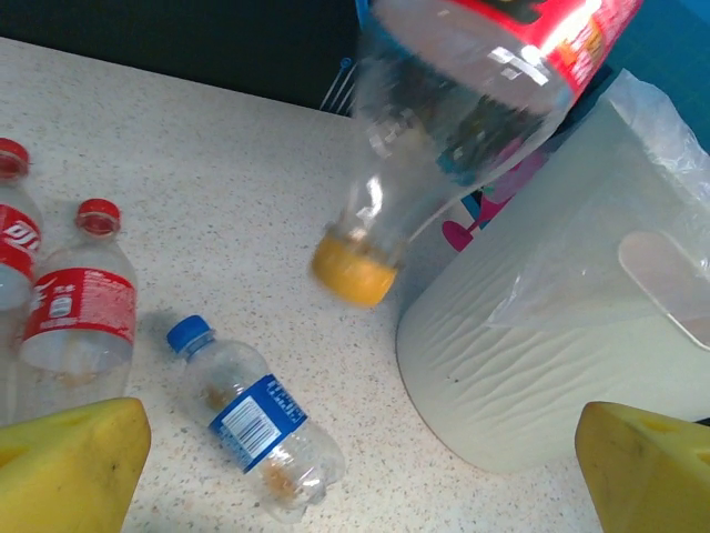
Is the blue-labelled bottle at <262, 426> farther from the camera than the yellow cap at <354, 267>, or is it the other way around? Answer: The blue-labelled bottle.
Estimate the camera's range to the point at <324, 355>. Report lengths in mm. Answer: ~416 millimetres.
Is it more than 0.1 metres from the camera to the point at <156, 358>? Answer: Yes.
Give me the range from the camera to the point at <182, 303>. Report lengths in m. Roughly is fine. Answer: ~0.37 metres.
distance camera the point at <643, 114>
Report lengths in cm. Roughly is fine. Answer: ~28 centimetres.
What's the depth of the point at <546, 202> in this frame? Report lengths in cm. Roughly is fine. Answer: ~32 centimetres.
